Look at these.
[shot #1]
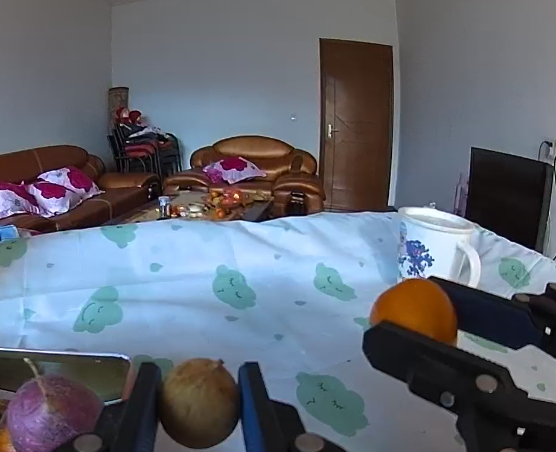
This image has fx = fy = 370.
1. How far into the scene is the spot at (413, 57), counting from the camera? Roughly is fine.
Roughly 11 feet.
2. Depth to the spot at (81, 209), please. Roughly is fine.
Roughly 8 feet.
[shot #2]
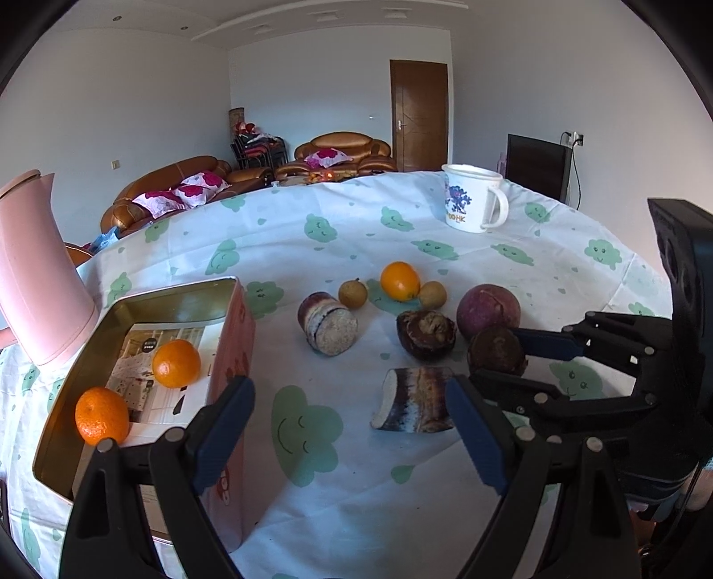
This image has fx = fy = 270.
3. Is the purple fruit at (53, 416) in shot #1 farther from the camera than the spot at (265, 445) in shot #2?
No.
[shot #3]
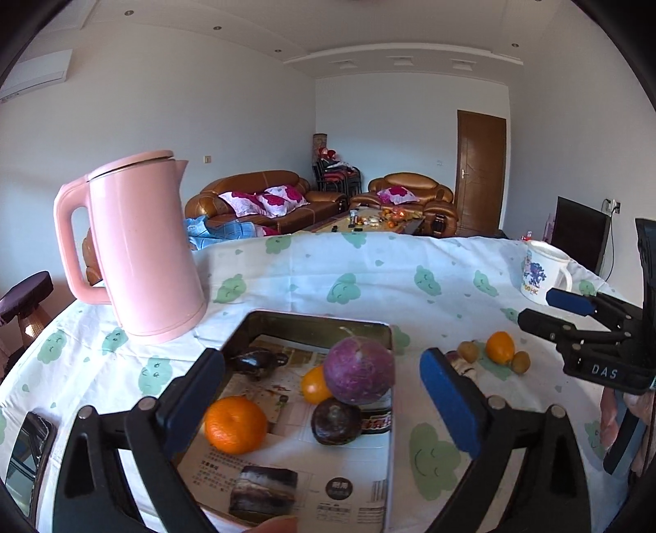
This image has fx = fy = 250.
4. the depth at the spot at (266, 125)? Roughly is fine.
Roughly 10 feet.
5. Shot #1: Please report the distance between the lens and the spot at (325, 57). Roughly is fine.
Roughly 13 feet.
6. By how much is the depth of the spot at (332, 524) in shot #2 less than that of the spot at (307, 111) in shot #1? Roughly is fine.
13 feet.
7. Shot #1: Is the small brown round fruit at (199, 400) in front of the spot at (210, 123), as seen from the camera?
Yes.
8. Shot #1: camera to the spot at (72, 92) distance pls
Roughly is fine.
Roughly 11 feet.
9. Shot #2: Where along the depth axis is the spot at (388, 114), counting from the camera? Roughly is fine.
Roughly 11 feet.
